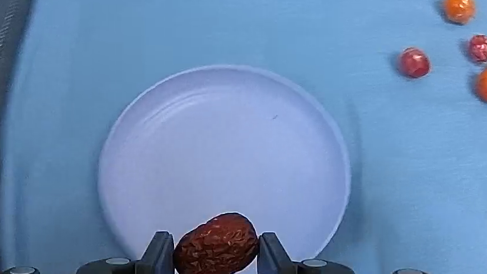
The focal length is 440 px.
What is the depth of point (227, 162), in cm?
37.2
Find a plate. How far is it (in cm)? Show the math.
Position in the image: (137, 155)
Edge pixels: (99, 161), (349, 163)
Size in the image = sqrt((349 - 99)**2 + (163 - 161)**2) = 250 px
Real size ~ 20.6 cm
Distance from the camera = focal length * real size / size in the image = 440 * 20.6 / 250 = 36.3 cm
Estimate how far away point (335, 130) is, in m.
0.363
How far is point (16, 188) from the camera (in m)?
0.342
